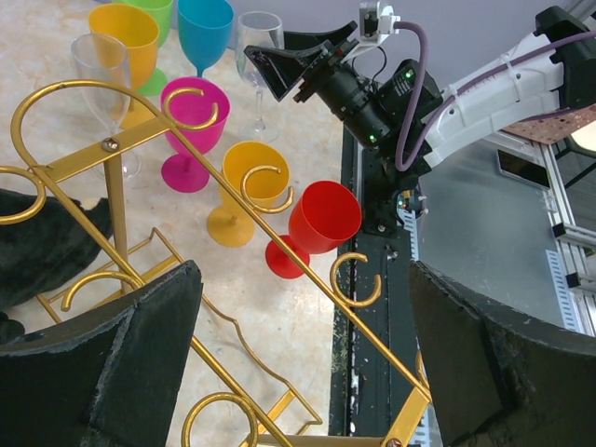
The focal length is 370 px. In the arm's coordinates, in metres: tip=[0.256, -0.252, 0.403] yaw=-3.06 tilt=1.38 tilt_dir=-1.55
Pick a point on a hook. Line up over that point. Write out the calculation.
Hook: pixel (346, 256)
Spot straight below the gripper: (228, 373)
Offset right in the image ≈ 0.044 m
Offset up in the image ≈ 0.038 m
Image right, in the arm's axes = (cos(yaw), sin(yaw)) = (cos(-3.06), sin(-3.06)) = (-0.997, -0.082)
Image up, in the arm's axes = (-sin(yaw), cos(yaw)) = (0.082, -0.997)
Move = offset right × image right + offset up × image up = 0.044 × (-0.997, -0.082) + 0.038 × (0.082, -0.997) = (-0.041, -0.041) m
New position = tip + move = (0.256, -0.252) + (-0.041, -0.041) = (0.215, -0.293) m
Distance to move = √((-0.041)² + (-0.041)²) = 0.058 m
Already lined up (within 0.02 m)? 0.058 ≥ 0.02, so no
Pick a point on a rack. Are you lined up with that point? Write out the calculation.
Rack: pixel (44, 176)
Spot straight below the gripper: (228, 373)
Offset right in the image ≈ -0.127 m
Offset up in the image ≈ 0.056 m
Image right, in the arm's axes = (cos(yaw), sin(yaw)) = (cos(-3.06), sin(-3.06)) = (-0.997, -0.082)
Image up, in the arm's axes = (-sin(yaw), cos(yaw)) = (0.082, -0.997)
Move = offset right × image right + offset up × image up = -0.127 × (-0.997, -0.082) + 0.056 × (0.082, -0.997) = (0.131, -0.045) m
New position = tip + move = (0.256, -0.252) + (0.131, -0.045) = (0.387, -0.297) m
Distance to move = √(0.131² + (-0.045)²) = 0.139 m
Lined up (within 0.02 m)? 0.139 ≥ 0.02, so no
